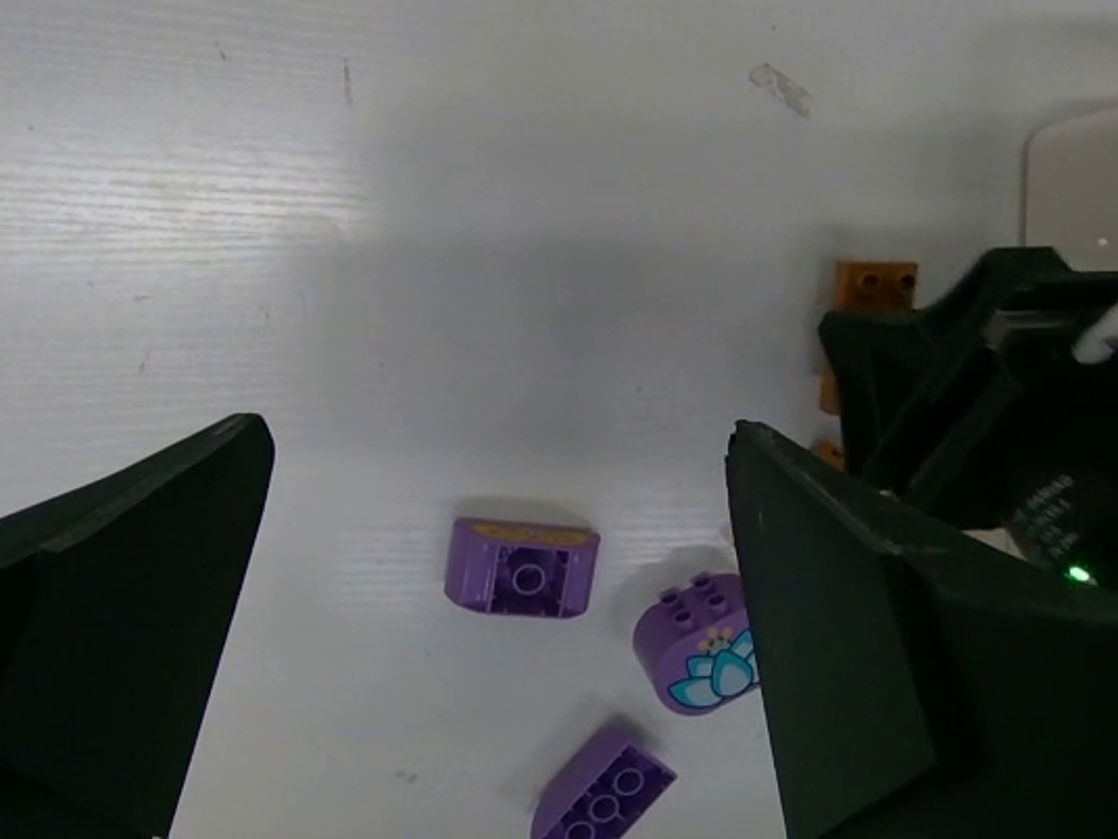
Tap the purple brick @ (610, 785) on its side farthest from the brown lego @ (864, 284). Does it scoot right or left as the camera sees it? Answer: right
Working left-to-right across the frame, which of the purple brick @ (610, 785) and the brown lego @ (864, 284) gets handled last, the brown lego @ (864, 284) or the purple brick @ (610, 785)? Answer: the brown lego
